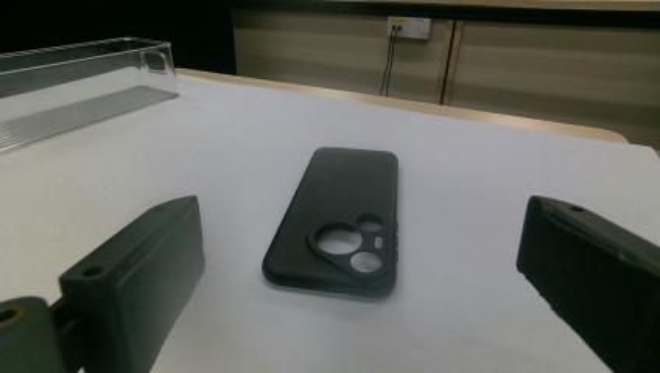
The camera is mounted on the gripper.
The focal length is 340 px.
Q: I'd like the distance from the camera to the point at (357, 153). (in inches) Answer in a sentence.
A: The range from the camera to the point at (357, 153) is 12.3 inches.
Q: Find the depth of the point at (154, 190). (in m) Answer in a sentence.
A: The point at (154, 190) appears at a camera distance of 0.283 metres.
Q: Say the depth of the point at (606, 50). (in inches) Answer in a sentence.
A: The point at (606, 50) has a depth from the camera of 47.8 inches.
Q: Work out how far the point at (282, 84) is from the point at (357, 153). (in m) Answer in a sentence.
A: The point at (282, 84) and the point at (357, 153) are 0.351 metres apart.
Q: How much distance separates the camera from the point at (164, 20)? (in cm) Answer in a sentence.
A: Measured from the camera, the point at (164, 20) is 114.1 centimetres away.
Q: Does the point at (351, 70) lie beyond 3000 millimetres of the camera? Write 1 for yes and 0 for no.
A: 0
